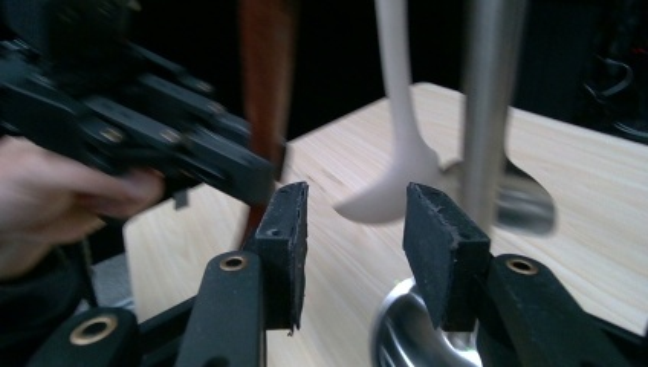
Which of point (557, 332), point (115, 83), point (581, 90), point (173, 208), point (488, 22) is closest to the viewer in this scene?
point (557, 332)

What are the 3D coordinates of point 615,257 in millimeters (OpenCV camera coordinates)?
(263, 67, 297)

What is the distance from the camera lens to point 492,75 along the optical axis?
0.410 ft

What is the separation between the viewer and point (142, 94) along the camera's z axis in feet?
0.57

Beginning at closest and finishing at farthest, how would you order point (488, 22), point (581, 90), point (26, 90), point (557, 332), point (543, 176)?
point (557, 332) < point (488, 22) < point (26, 90) < point (543, 176) < point (581, 90)

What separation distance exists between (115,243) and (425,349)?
3.818 feet

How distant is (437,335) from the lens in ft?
0.87

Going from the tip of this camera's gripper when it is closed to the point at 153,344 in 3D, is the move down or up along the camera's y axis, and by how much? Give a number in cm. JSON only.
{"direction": "down", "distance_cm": 2.2}

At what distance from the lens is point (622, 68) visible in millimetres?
1326

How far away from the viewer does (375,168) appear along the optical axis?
0.47 metres

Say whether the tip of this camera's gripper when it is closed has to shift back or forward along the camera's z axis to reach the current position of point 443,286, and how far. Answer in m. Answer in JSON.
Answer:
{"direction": "back", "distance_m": 0.036}

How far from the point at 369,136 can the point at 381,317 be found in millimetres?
314

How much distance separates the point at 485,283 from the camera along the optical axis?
0.232ft

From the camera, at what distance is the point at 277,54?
0.401 ft

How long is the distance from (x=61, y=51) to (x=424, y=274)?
187mm

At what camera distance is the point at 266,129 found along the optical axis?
0.14m

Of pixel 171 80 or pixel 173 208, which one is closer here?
pixel 171 80

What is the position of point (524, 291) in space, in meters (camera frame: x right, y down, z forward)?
(0.037, 0.020, 0.061)

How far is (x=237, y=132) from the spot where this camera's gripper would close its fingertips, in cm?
7.9

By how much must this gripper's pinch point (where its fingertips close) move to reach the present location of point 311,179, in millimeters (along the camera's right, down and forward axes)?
(-27, -12, 366)

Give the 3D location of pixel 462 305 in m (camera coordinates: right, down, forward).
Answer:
(0.032, 0.028, 0.075)

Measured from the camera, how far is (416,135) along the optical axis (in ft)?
0.65

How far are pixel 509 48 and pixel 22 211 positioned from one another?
23.9 centimetres

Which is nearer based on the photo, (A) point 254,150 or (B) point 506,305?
(B) point 506,305

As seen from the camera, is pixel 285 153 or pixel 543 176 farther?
pixel 543 176

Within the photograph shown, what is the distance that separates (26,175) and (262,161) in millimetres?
117

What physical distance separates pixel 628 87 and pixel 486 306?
1.81 m
